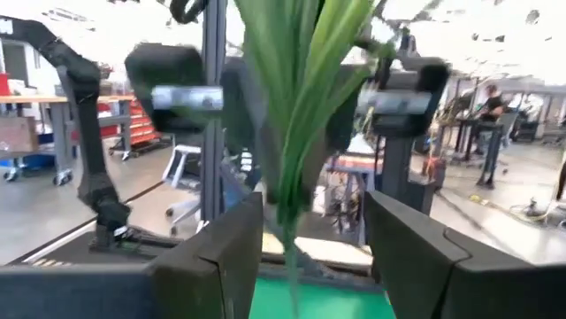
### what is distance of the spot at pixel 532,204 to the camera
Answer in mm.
3406 millimetres.

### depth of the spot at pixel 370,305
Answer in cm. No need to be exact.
About 53 centimetres from the camera.

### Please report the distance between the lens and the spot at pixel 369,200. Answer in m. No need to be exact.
Around 0.10 metres.

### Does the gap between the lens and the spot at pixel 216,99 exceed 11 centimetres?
yes

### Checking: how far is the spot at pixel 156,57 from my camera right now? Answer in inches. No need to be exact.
That's 6 inches.

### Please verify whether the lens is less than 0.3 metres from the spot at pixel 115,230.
no

